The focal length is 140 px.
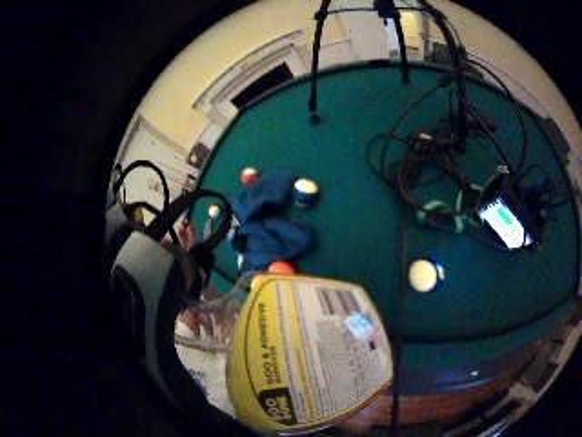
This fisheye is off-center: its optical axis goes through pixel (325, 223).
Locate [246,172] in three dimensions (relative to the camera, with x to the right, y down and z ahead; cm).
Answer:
(-26.0, -16.9, 39.6)

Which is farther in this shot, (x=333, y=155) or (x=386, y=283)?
(x=333, y=155)

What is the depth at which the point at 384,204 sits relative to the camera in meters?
0.255

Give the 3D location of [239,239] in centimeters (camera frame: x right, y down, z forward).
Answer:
(-21.0, 3.9, 29.9)

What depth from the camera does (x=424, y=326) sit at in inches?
6.57

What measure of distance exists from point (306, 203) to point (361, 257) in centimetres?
16.1

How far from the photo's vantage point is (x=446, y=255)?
18.4cm

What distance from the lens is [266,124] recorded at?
55.2 cm

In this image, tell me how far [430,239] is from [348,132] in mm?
340

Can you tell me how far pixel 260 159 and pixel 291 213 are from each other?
0.993 ft

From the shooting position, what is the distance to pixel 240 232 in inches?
11.69

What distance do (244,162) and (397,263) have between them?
642 millimetres

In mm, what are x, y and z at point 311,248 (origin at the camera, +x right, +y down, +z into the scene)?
(-28, 53, 286)

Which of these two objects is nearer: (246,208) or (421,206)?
(421,206)

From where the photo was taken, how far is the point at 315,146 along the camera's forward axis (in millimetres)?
368

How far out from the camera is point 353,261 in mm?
249

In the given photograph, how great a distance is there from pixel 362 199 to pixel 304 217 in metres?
0.134

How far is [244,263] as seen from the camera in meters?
0.315

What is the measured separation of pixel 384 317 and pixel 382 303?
2.9 centimetres

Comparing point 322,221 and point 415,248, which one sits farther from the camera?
point 322,221

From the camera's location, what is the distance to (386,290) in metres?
0.214
